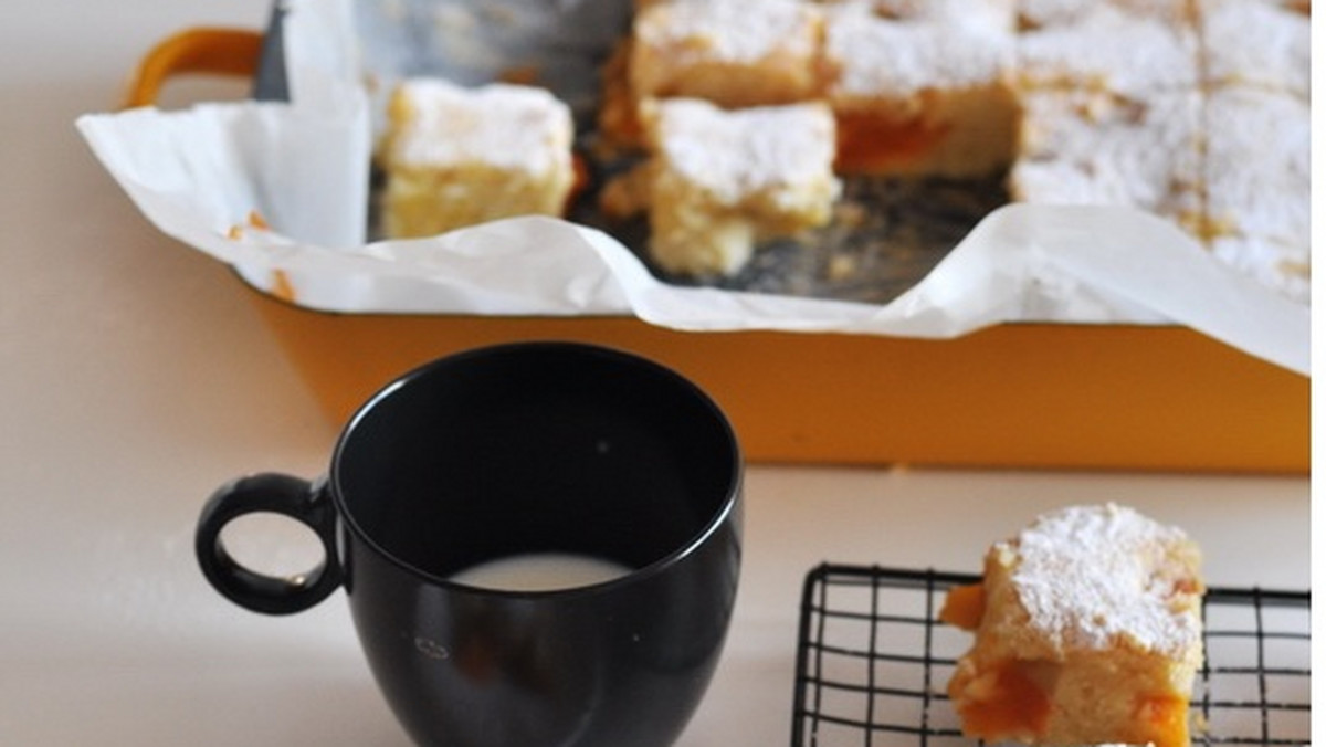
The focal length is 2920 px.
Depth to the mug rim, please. 65 cm
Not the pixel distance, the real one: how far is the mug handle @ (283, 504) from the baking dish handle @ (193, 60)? 25 cm
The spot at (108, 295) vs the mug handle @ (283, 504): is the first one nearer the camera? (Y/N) N
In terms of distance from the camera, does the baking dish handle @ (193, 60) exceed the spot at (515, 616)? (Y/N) Y
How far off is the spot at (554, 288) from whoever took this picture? 71 cm
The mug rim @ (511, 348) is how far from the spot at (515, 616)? 8 cm
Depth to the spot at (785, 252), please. 83 cm
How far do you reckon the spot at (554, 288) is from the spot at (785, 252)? 14 cm
